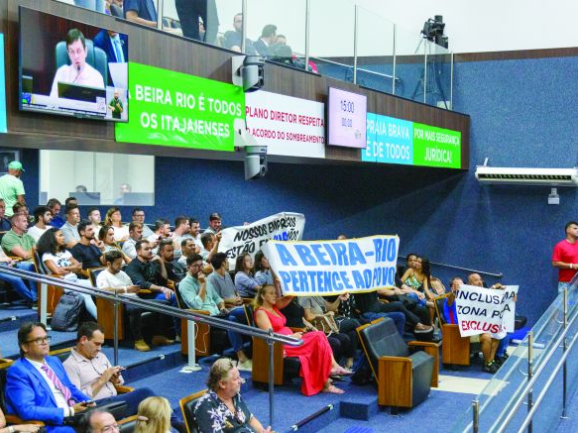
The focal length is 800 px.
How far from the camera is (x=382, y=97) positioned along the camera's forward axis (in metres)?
11.5

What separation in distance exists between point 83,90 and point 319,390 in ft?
13.2

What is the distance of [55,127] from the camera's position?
6124mm

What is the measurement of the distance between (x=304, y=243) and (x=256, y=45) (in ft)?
7.34

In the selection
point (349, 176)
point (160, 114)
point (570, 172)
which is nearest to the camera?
point (160, 114)

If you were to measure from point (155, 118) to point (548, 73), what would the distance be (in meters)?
9.52

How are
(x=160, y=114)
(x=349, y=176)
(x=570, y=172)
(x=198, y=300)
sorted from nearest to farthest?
1. (x=160, y=114)
2. (x=198, y=300)
3. (x=570, y=172)
4. (x=349, y=176)

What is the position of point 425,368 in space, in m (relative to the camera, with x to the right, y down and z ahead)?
(1.47, 1.63, 8.63)

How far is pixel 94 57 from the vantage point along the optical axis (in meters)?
6.36

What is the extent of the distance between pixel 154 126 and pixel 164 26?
3.30ft

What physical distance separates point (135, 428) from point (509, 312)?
5.98m

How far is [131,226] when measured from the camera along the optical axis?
429 inches

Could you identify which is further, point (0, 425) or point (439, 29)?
point (439, 29)

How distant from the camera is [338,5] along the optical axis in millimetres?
10701

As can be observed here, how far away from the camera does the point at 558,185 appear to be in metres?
14.3

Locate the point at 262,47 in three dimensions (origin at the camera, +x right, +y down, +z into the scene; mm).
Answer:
(-296, -1879, 8905)

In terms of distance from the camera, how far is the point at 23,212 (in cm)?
964

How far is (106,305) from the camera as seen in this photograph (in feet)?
29.0

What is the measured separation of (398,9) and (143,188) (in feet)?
21.7

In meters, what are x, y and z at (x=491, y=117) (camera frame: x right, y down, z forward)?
(3.76, -1.84, 14.87)

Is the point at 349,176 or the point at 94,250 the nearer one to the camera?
the point at 94,250

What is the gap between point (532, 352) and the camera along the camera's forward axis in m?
6.30

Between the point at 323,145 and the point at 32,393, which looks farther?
the point at 323,145
